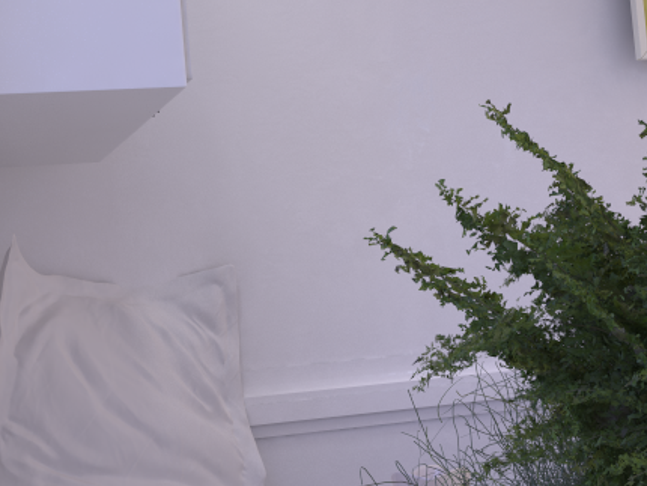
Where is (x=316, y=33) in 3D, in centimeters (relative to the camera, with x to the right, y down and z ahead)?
(-1, -42, 268)

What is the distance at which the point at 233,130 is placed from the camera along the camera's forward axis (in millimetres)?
2616

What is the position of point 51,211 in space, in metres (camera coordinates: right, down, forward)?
(-0.51, -0.06, 2.50)

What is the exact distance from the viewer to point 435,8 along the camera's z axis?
9.04 ft

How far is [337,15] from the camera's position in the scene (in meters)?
2.69

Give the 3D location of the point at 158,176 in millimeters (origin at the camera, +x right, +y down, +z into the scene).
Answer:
(-319, -128, 2567)

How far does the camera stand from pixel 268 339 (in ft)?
8.58

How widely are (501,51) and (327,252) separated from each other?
57 centimetres

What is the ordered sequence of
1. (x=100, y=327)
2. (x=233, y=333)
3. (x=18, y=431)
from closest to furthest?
(x=18, y=431)
(x=100, y=327)
(x=233, y=333)

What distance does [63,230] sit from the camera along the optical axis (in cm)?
251

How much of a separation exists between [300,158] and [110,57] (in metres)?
1.07

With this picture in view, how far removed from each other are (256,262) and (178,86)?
1018 millimetres

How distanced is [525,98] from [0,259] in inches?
44.4

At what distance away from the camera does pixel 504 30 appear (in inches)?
110

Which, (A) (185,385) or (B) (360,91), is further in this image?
(B) (360,91)

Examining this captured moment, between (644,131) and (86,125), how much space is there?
1220 mm

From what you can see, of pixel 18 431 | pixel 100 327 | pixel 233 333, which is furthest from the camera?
pixel 233 333

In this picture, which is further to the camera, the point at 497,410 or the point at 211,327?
the point at 497,410

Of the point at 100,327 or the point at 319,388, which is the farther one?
the point at 319,388

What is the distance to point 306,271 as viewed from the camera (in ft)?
8.68

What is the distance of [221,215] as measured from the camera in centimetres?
260

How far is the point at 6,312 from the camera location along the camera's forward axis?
230 centimetres

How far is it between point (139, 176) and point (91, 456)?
578mm
